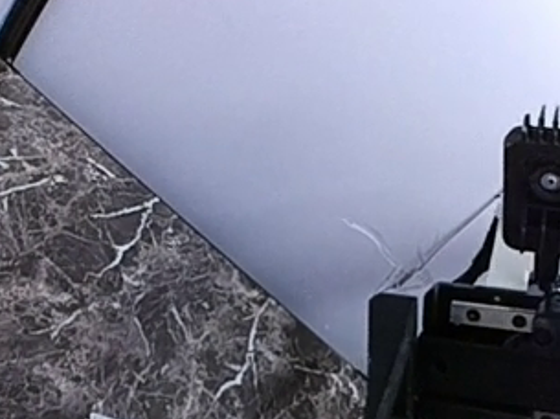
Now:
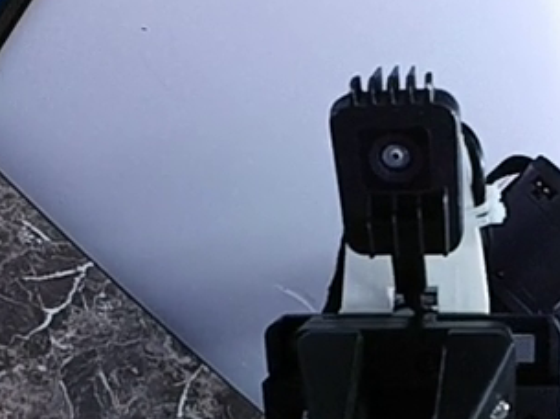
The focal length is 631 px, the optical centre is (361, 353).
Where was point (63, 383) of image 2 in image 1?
[137, 319]
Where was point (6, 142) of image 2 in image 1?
[64, 79]
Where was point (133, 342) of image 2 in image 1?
[202, 277]
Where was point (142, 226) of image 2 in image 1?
[206, 161]
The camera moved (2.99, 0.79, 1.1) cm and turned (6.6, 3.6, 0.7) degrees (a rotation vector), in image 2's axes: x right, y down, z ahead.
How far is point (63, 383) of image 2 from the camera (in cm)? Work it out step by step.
In image 1: (137, 319)
Lens distortion: too large to triangulate
Depth ≈ 51.1 cm
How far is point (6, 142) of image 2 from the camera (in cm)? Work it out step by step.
In image 1: (64, 79)
Lens distortion: too large to triangulate
Depth ≈ 69.9 cm
